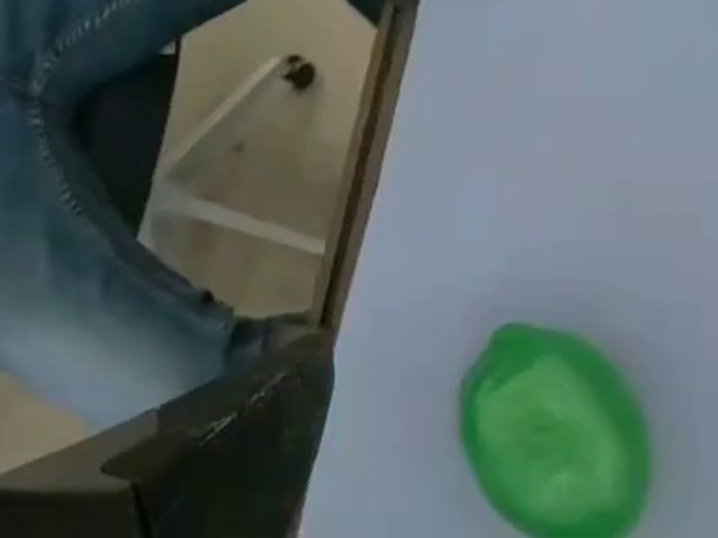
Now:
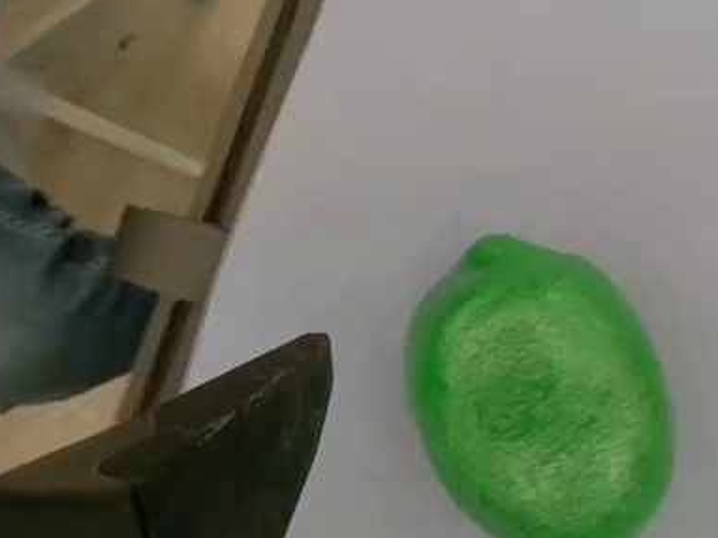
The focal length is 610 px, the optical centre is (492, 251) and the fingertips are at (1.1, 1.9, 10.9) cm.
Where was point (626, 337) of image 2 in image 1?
[605, 391]
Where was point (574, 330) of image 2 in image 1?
[563, 388]
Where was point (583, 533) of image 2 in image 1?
[588, 529]
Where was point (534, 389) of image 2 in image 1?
[538, 430]
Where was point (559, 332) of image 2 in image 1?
[553, 390]
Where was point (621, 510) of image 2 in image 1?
[612, 512]
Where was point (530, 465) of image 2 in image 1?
[542, 482]
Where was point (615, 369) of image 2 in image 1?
[595, 413]
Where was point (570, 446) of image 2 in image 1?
[568, 468]
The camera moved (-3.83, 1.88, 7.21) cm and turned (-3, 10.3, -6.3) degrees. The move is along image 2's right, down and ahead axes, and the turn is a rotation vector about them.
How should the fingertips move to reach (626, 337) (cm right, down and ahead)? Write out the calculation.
In image 1: (605, 391)
Lens distortion: small
With the camera's turn undone = (605, 391) rotated by (3, -10.3, 6.3) degrees = (480, 361)
Disparity in x = 480 - 626 = -146 px
Pixels from centre = 480 - 492 = -12 px
Depth = (focal length * move right - pixels from centre * move ahead) / disparity = (610 * (-3.83) - (-12) * 7.21) / (-146) = (-2336.3 - (-86.52)) / (-146) = -2249.78 / (-146) = 15.4 cm
Right of the camera = (x - centre x) * depth / focal length = (626 - 492) * 15.4 / 610 = 3.4 cm
Down from the camera = (y - centre y) * depth / focal length = (337 - 251) * 15.4 / 610 = 2.2 cm
From the fingertips = (right, down, depth) - fingertips = (3.4, 2.2, 15.4) - (1.1, 1.9, 10.9) = (2.3, 0.3, 4.5) cm
Would the fingertips close on that exact spot? no
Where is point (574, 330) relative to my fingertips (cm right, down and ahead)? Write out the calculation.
In image 1: (563, 388)
Lens distortion: small
With the camera's turn undone = (563, 388) rotated by (3, -10.3, 6.3) degrees = (439, 355)
Disparity in x = 439 - 574 = -135 px
Pixels from centre = 439 - 492 = -53 px
Depth = (focal length * move right - pixels from centre * move ahead) / disparity = (610 * (-3.83) - (-53) * 7.21) / (-135) = (-2336.3 - (-382.13)) / (-135) = -1954.17 / (-135) = 14.5 cm
Right of the camera = (x - centre x) * depth / focal length = (574 - 492) * 14.5 / 610 = 1.9 cm
Down from the camera = (y - centre y) * depth / focal length = (330 - 251) * 14.5 / 610 = 1.9 cm
From the fingertips = (right, down, depth) - fingertips = (1.9, 1.9, 14.5) - (1.1, 1.9, 10.9) = (0.8, 0.0, 3.6) cm
Would the fingertips close on that exact spot? no
